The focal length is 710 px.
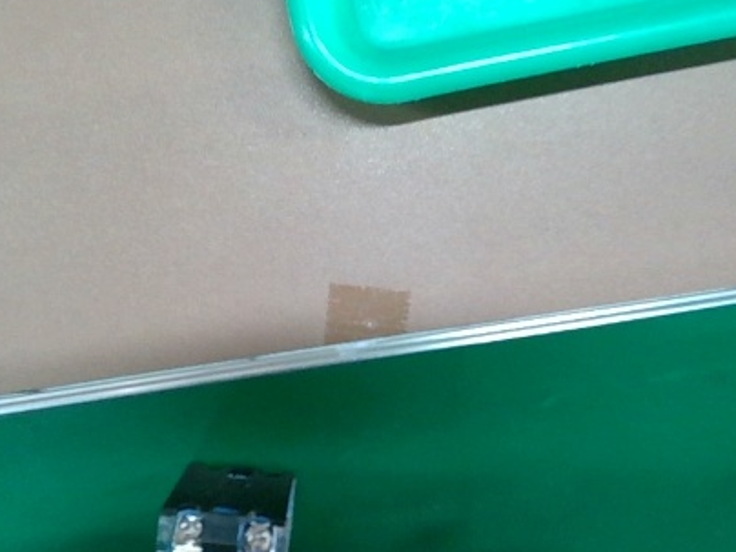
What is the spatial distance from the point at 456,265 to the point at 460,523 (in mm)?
99

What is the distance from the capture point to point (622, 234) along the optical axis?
0.834ft

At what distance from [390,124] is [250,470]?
131 millimetres

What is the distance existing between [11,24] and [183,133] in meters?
0.07

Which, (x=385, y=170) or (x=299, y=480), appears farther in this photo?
(x=385, y=170)

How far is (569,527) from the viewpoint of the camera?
0.611 feet

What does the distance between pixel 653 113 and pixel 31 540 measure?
9.47 inches

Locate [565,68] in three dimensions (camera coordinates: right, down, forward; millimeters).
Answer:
(63, -66, 231)

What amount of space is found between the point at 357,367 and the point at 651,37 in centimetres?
14.2

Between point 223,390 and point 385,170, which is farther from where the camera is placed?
point 385,170

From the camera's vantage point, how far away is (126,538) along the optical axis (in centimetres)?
18.6

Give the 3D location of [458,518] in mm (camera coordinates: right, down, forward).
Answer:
(24, 65, 186)

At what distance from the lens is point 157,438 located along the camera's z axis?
185 millimetres

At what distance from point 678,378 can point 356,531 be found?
0.10 meters

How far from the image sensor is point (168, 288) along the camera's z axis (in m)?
0.26

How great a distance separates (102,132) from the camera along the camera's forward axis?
253 mm

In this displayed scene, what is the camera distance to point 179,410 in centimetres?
18.5

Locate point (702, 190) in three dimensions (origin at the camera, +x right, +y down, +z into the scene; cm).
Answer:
(11.9, -3.0, 25.3)

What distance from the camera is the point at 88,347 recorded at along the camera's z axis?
0.845 feet

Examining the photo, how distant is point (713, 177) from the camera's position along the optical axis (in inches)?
9.97
